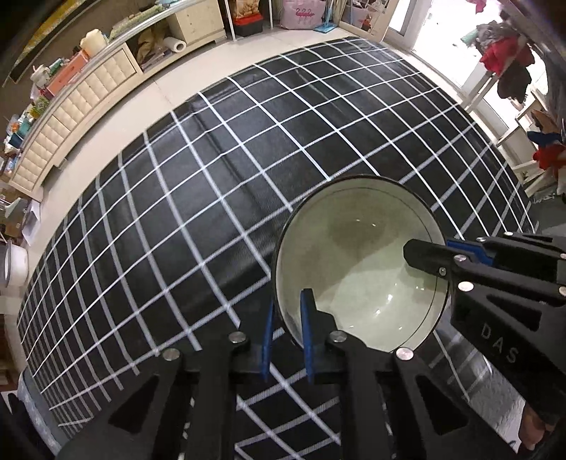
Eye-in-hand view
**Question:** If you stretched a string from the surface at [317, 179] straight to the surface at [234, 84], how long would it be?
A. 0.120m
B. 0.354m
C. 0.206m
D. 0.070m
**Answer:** C

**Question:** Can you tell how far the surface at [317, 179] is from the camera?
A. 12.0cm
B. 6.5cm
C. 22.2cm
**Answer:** C

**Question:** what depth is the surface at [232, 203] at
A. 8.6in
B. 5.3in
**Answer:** A

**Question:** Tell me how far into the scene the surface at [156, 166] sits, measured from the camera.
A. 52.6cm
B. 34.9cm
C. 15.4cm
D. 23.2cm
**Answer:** D

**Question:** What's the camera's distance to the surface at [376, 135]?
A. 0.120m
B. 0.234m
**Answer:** B

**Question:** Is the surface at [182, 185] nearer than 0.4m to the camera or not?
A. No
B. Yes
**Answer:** B

